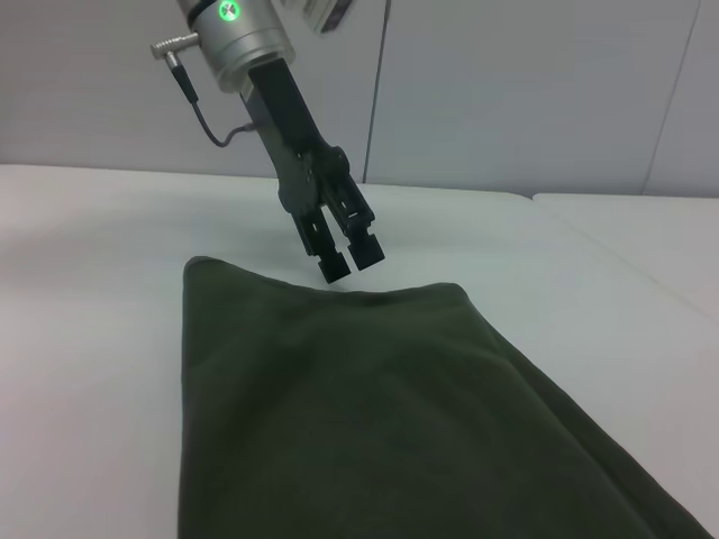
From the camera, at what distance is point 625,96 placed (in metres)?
0.85

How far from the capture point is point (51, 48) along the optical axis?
672 mm

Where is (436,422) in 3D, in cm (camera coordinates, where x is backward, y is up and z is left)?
(-36.0, -8.0, -3.7)

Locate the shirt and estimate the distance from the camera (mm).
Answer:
(371, 417), 359 mm

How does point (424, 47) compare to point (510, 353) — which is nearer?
point (510, 353)

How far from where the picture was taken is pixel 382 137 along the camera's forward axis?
0.80m

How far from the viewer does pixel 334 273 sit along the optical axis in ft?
1.76

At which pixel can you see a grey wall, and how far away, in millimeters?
(517,91), 813 millimeters

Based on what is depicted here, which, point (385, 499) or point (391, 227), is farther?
point (391, 227)

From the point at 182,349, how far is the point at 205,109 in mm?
399

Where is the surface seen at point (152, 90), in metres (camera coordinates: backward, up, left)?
(-0.711, 0.187, 0.222)

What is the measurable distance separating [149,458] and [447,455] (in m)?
0.14

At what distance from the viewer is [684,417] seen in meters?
0.41

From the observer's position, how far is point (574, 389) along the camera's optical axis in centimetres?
42.8

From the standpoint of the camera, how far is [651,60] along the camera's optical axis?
841mm

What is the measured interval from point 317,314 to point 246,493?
0.571 ft

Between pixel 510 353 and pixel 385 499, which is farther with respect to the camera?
pixel 510 353

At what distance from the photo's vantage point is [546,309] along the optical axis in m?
0.54

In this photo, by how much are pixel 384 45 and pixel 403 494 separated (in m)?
0.56
